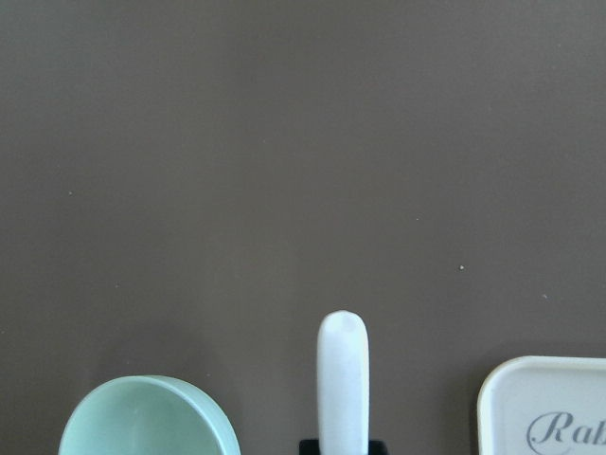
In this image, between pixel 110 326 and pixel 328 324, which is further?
pixel 110 326

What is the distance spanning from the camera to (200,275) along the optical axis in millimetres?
343

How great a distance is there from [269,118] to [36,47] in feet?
0.82

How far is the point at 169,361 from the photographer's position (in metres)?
0.34

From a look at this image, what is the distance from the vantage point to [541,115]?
0.929ft

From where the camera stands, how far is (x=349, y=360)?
0.462 feet

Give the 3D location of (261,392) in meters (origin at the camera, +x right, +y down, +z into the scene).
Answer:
(-0.031, 0.123, 0.322)

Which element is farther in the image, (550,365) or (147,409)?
(147,409)

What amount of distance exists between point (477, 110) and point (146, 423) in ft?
1.07

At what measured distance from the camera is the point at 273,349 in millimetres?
322

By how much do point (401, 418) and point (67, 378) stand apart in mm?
277

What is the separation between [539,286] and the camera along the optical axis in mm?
276

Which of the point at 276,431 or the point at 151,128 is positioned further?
the point at 151,128

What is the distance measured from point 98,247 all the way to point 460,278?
0.955 feet

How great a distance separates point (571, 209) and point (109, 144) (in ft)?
1.17

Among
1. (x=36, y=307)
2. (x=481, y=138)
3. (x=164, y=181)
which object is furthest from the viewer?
(x=36, y=307)

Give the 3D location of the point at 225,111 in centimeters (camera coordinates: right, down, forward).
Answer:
(-6.2, -9.1, 34.7)

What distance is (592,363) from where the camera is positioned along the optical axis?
0.847ft

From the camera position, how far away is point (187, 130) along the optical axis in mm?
356

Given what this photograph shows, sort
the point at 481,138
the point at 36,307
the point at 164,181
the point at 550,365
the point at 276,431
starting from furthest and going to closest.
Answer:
the point at 36,307
the point at 164,181
the point at 276,431
the point at 481,138
the point at 550,365

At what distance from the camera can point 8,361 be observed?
15.40 inches

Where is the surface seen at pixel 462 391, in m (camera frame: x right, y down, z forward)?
(0.103, 0.108, 0.284)

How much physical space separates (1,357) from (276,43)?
36.6 cm
